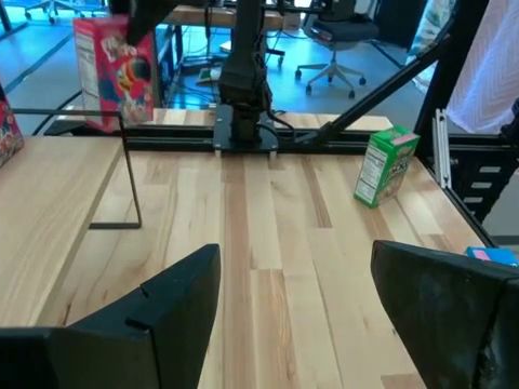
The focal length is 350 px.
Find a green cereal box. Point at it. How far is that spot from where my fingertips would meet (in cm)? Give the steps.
Where the fingertips would meet: at (295, 259), depth ≈ 11.0 cm
Green cereal box: at (393, 144), depth ≈ 52.6 cm
Ahead = object depth - fingertip depth = 52.6 - 11.0 = 41.6 cm
Right of the fingertips ≈ 18.6 cm
Down from the fingertips ≈ -10.0 cm
Distance = √(ahead² + right² + down²) = √(41.6² + 18.6² + (-10.0)²) = 46.7 cm
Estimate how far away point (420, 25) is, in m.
4.085
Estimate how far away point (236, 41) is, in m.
0.572
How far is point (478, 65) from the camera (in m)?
3.180
